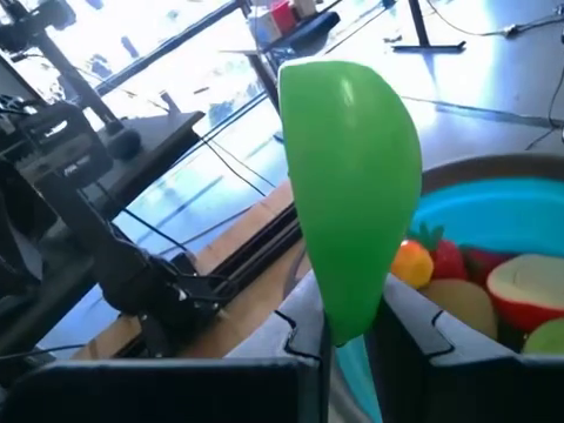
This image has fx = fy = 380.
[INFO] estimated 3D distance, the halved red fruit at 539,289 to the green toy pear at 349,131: 8.4 in
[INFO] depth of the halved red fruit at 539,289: 8.7 in
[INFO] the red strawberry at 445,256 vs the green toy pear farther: the red strawberry
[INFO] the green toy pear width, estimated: 0.9 in
